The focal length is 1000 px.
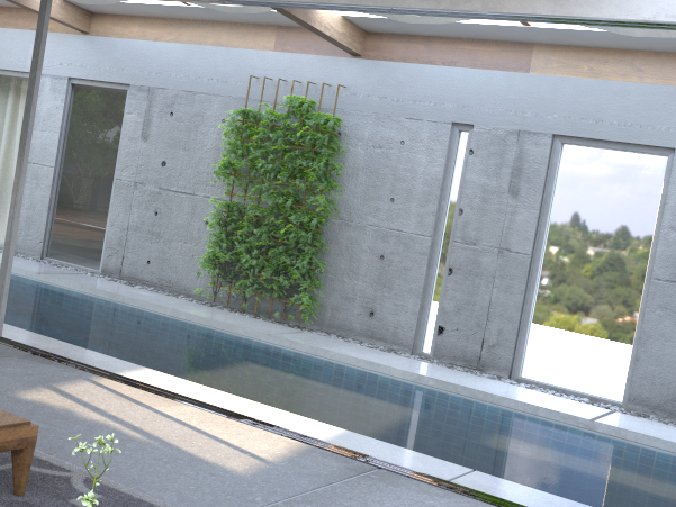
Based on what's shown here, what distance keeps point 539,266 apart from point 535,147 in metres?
1.19

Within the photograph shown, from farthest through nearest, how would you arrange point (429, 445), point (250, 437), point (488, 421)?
point (488, 421), point (429, 445), point (250, 437)

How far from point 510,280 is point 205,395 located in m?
4.05

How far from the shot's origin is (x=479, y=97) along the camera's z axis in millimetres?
10274

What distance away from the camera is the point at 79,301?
10.8 m

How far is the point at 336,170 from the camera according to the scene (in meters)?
10.8

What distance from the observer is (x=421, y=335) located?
10.6 metres

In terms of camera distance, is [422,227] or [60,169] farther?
[60,169]

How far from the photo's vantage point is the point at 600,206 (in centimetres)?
970

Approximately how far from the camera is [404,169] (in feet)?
35.0

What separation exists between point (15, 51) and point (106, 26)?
17.8ft

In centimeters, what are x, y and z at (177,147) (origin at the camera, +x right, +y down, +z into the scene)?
(-199, -130, 1225)

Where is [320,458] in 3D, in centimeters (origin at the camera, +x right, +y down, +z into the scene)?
(-11, 122, 597)

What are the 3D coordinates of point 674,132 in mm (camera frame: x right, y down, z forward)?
(3113, -1126, 9304)

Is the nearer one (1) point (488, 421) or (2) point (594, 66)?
(1) point (488, 421)

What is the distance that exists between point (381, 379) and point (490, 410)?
111cm

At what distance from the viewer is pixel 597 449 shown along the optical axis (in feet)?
25.8

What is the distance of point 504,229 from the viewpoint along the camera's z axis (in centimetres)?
1010

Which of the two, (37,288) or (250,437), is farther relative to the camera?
(37,288)

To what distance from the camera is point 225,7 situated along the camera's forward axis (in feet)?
34.5

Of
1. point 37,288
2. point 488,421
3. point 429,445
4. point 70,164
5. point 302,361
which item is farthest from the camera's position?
point 70,164

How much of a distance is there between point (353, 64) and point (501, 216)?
2442 mm

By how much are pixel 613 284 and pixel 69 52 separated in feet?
25.6
